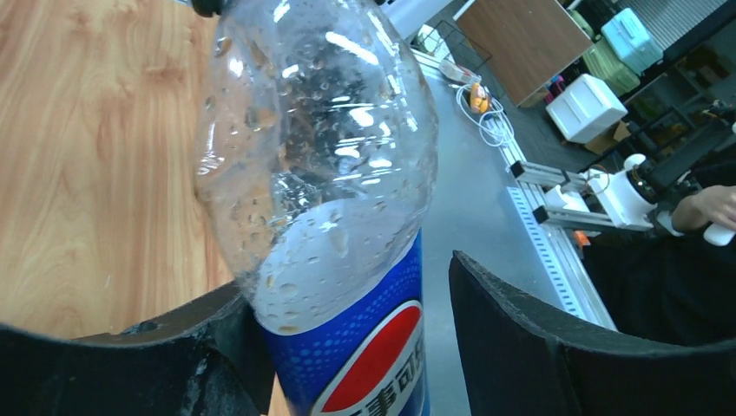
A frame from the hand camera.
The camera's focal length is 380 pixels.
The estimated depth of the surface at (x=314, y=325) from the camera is 7.9cm.
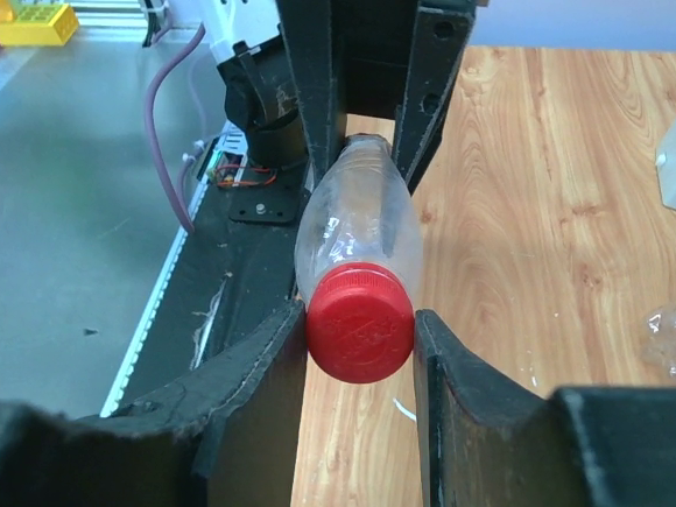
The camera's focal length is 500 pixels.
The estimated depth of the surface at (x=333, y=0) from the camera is 19.6cm.
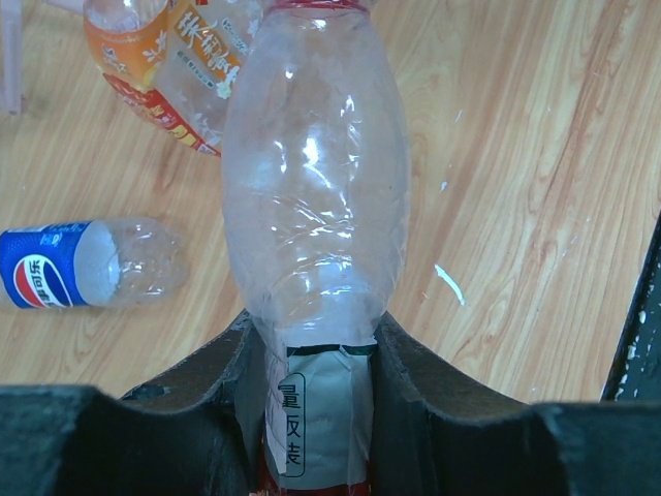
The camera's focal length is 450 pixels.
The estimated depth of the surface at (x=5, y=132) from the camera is 42.5cm.
